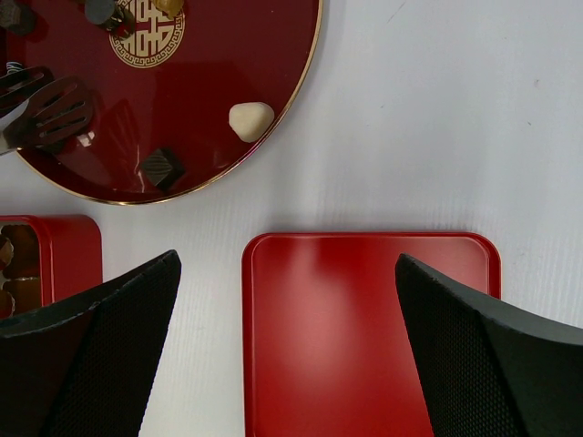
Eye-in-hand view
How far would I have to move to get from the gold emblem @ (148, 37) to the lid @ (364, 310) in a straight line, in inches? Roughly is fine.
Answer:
11 in
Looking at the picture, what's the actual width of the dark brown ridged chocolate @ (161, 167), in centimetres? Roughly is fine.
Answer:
3 cm
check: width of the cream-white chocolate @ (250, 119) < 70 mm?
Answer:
yes
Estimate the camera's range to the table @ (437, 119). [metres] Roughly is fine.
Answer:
0.26 m
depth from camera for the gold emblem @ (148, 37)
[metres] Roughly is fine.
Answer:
0.29 m
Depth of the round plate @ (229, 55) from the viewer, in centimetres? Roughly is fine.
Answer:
28 cm
